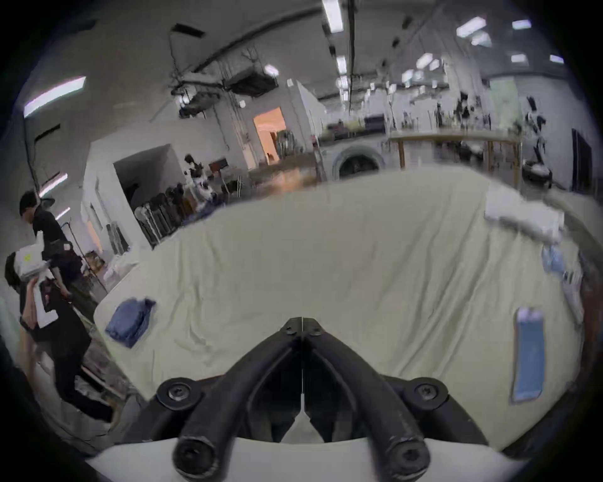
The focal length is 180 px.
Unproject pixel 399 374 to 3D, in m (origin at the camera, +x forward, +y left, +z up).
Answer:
(0.171, -0.131, -0.178)

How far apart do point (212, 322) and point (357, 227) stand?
451 millimetres

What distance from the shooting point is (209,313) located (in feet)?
1.198

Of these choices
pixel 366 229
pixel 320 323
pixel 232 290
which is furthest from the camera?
pixel 366 229

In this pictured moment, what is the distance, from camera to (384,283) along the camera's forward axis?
31.1cm

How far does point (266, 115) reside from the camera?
5401mm

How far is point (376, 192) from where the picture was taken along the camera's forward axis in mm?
676

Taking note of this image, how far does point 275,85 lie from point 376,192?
6585 mm

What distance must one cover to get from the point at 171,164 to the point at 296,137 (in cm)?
424.2

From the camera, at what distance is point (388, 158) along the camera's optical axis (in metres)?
1.285

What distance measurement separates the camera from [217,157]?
17.681 feet

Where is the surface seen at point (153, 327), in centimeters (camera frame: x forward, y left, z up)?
(35.1, 41.7, -24.4)

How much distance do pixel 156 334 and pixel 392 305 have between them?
562 millimetres

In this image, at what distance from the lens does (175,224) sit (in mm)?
4355

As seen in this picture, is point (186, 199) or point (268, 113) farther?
point (268, 113)

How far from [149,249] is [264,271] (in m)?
4.396

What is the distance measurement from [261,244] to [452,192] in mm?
726

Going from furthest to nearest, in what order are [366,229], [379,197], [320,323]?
[379,197] → [366,229] → [320,323]

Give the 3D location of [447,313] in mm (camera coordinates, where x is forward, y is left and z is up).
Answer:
(208, -233, -117)

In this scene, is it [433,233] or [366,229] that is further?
[366,229]

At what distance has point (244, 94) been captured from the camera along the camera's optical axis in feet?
14.340

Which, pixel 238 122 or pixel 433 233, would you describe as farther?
pixel 238 122

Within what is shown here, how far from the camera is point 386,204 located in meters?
0.567
